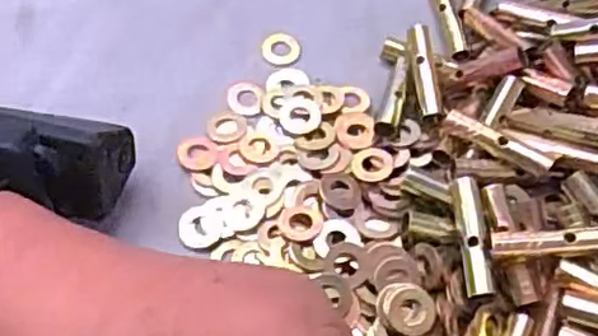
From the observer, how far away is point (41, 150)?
24.7cm

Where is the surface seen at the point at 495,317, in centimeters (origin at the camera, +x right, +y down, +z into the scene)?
(6.7, 5.1, 25.8)

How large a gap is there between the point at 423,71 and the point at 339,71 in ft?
0.121

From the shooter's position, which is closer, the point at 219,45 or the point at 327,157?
the point at 327,157

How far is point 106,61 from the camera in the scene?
312mm

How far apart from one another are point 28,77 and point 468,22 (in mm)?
189

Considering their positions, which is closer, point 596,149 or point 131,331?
point 131,331

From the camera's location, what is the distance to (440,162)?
11.57 inches

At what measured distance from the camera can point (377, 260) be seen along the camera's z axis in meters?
0.268

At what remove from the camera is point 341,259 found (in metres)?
0.269

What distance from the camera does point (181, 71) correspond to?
31.7cm

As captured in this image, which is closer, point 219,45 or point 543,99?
point 543,99

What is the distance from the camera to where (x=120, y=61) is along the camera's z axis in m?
0.312

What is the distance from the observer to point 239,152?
298 millimetres

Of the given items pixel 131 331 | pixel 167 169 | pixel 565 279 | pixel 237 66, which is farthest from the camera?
pixel 237 66

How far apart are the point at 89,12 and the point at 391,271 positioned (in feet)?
0.560

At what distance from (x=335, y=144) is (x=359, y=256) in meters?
0.051

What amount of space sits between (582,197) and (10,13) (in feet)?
0.796

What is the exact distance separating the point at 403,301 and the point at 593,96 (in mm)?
108

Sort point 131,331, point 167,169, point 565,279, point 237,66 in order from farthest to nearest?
1. point 237,66
2. point 167,169
3. point 565,279
4. point 131,331

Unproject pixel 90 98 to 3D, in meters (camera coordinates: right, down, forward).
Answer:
(-0.083, -0.028, 0.302)

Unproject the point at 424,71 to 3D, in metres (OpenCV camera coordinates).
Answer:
(0.051, -0.039, 0.309)

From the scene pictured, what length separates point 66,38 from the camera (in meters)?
0.317
